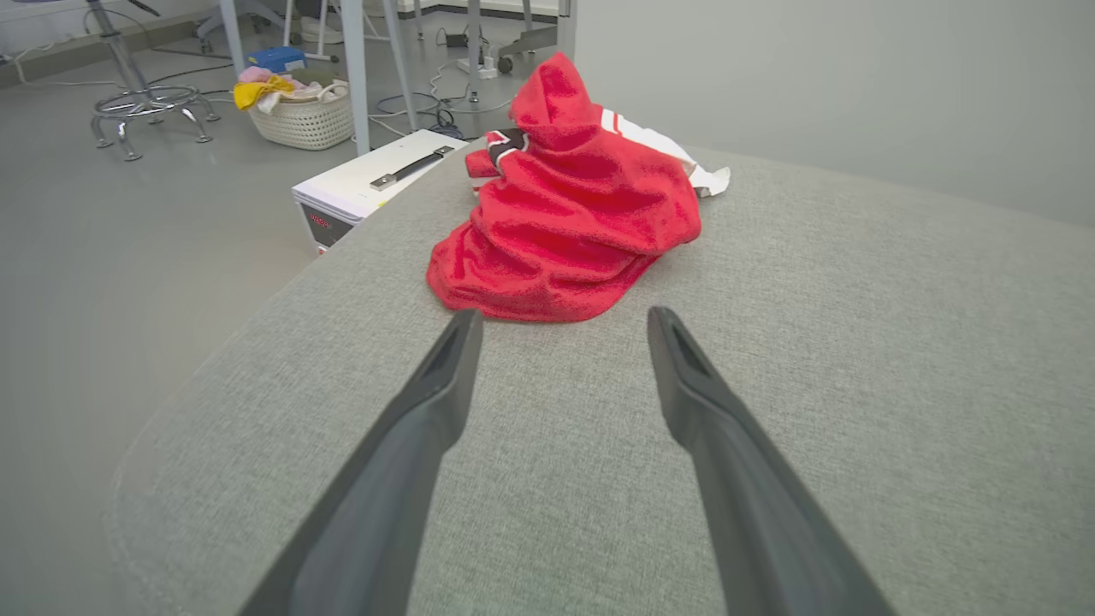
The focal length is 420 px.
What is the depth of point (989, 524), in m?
0.162
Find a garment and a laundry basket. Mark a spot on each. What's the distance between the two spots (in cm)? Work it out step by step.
Garment: pixel (587, 210), depth ~ 23.9 cm
Laundry basket: pixel (310, 125), depth ~ 115.4 cm
Gap across the image ~ 80.3 cm
Depth gap = 115.4 - 23.9 = 91.5 cm
Distance = sqrt(gap across the image**2 + depth gap**2) = sqrt(80.3**2 + 91.5**2) = 121.7 cm
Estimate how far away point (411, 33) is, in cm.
234.5
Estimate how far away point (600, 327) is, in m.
0.237
